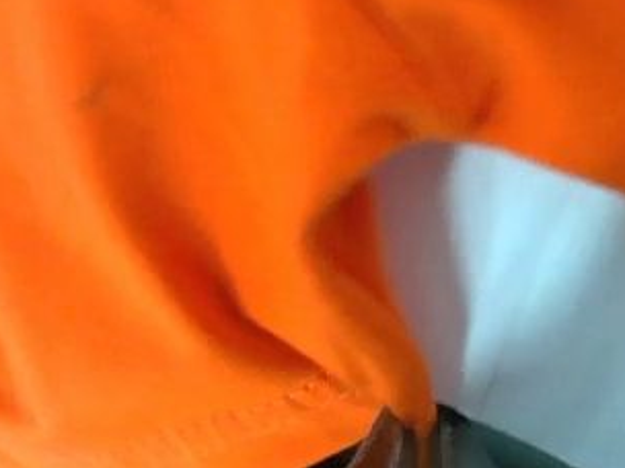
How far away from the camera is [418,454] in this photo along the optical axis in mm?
117

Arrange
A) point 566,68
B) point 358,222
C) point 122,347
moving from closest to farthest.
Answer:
point 566,68, point 358,222, point 122,347

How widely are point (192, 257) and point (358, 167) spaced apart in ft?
0.128

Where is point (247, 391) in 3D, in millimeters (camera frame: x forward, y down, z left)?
(137, 27, 11)

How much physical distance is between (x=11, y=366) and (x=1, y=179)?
37 mm

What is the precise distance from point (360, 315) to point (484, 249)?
2.0 cm

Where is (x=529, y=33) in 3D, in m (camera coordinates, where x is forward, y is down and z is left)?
(0.091, -0.023, -0.025)

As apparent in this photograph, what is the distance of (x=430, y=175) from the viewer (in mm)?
113

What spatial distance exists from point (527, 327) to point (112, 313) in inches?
2.83

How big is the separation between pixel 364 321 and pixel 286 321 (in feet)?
0.044

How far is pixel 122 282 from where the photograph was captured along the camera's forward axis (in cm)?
14.0

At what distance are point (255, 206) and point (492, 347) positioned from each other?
0.041 m

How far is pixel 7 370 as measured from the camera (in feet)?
0.535

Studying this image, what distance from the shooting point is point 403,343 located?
121mm

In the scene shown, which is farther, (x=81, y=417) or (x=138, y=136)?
(x=81, y=417)

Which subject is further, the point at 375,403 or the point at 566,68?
the point at 375,403

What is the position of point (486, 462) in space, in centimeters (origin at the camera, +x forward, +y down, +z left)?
(10.6, 3.1, -2.4)

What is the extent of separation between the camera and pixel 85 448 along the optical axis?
0.159 m

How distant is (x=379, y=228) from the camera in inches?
4.74

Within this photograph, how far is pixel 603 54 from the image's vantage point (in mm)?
88

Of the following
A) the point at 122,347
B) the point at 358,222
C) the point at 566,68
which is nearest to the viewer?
the point at 566,68

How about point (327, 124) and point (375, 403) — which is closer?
point (327, 124)

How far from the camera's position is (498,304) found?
0.381ft
